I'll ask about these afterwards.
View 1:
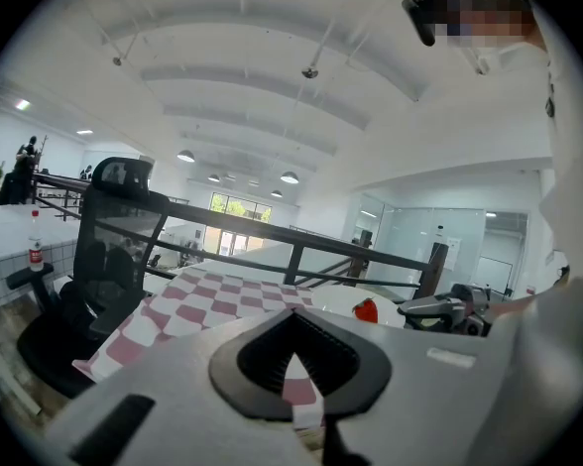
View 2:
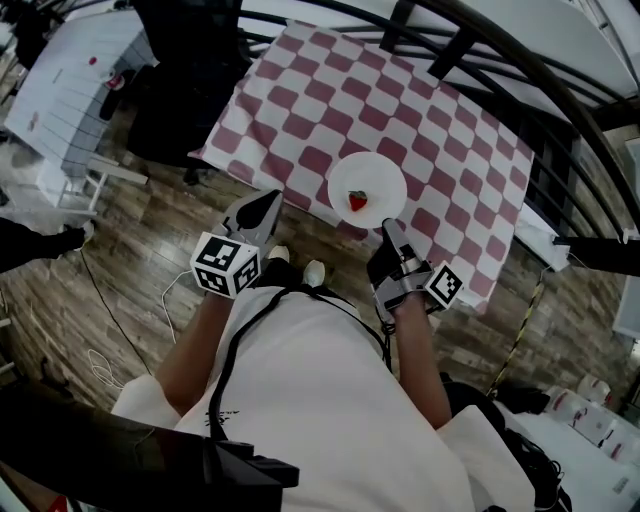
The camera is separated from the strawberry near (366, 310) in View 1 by 0.18 meters.
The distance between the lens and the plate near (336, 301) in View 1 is 0.24 meters.
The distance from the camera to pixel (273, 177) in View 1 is 6.15 meters.
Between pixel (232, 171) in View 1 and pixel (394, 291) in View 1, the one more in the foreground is pixel (394, 291) in View 1.
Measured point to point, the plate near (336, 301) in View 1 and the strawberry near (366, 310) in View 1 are 0.06 meters apart.
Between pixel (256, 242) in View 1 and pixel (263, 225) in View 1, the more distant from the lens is pixel (256, 242) in View 1.
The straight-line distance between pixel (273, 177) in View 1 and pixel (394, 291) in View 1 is 5.95 meters.
